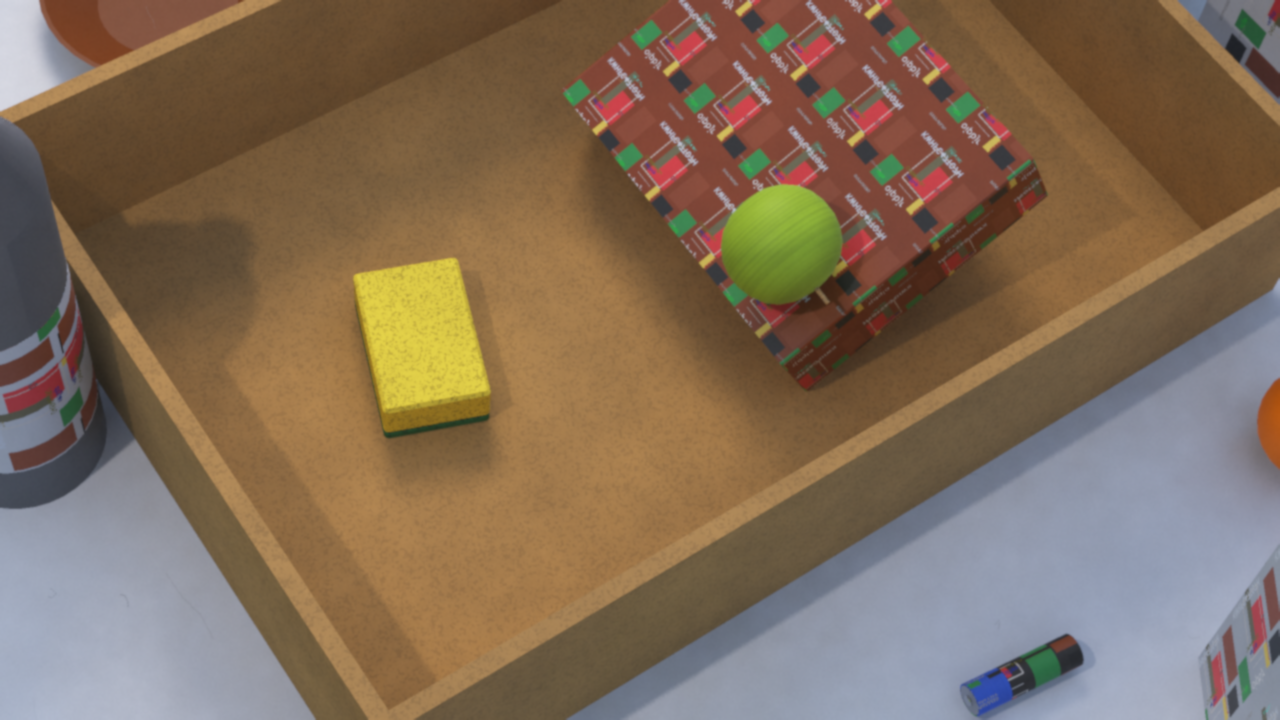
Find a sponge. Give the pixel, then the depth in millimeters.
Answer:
[421,348], 1233 millimeters

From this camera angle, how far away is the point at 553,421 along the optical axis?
1.251m

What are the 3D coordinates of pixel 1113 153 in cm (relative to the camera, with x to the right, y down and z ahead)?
(28.4, -12.4, 137.5)

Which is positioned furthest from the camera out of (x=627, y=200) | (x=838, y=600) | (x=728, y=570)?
(x=627, y=200)

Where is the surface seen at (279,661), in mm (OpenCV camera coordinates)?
(-183, 153, 1168)

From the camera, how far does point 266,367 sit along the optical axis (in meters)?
1.255

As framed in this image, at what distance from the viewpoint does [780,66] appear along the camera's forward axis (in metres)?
1.265

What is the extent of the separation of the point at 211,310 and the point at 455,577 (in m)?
0.212

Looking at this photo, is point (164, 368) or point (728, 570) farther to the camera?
point (164, 368)

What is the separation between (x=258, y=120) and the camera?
131.0 cm

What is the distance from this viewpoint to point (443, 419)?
4.048 feet

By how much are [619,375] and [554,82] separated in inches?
8.07

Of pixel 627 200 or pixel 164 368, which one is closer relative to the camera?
pixel 164 368

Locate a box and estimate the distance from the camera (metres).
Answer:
(821,131), 1.247 metres

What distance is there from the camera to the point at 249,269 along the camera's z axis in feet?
4.220

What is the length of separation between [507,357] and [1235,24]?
491 millimetres

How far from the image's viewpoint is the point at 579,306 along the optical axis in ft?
4.234

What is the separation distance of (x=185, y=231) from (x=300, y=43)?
0.410 ft

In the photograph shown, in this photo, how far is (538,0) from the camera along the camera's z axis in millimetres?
1386
